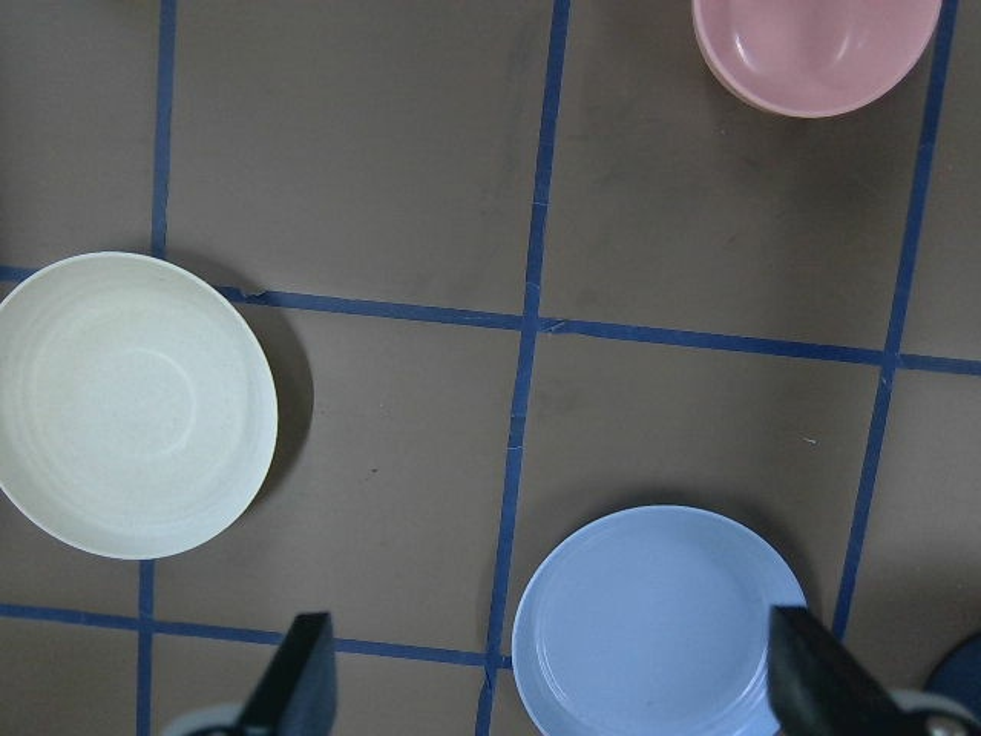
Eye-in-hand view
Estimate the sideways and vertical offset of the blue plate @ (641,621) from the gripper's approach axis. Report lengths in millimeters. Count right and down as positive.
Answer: [+90, +154]
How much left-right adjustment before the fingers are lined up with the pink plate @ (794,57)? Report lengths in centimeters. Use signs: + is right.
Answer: +17.1
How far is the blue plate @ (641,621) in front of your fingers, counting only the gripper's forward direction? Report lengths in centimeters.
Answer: 32.0
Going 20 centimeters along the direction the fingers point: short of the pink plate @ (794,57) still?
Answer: yep
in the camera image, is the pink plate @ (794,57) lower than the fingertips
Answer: nope
